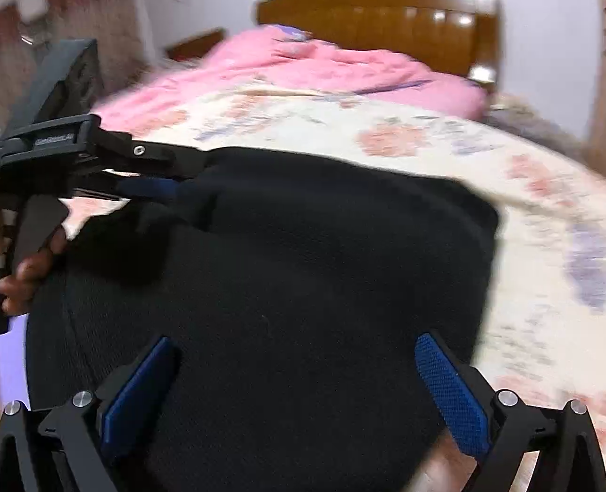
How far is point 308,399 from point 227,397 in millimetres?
31

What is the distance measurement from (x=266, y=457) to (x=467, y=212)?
6.75 inches

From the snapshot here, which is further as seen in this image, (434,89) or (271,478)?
(434,89)

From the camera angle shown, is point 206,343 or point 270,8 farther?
point 270,8

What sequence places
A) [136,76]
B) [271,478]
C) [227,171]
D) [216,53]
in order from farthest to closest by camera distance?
[136,76] > [216,53] > [227,171] > [271,478]

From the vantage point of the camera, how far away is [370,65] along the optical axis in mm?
1060

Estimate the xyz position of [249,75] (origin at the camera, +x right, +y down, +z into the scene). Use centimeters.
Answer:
(-21.2, -69.0, 101.8)

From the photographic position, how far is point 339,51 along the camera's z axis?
1226 millimetres

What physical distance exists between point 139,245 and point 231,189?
6.4 centimetres

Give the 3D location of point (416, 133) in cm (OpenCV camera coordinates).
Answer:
(14.5, -14.5, 33.4)

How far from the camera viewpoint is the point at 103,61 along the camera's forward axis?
2.504m

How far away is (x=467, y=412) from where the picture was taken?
6.5cm

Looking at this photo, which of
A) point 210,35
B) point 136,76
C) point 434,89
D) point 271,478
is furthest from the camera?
point 136,76

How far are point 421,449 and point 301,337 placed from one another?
69 mm

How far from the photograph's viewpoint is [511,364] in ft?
0.393

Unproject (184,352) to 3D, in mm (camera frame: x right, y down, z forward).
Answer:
(-49, 44, 108)

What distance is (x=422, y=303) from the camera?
0.402 feet

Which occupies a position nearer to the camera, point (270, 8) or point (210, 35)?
point (270, 8)

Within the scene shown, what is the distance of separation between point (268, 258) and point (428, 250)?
0.259 feet

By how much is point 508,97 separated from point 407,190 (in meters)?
1.622

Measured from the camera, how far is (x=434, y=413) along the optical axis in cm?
9.5

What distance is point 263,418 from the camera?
0.093 meters

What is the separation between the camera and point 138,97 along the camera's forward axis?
100.3cm
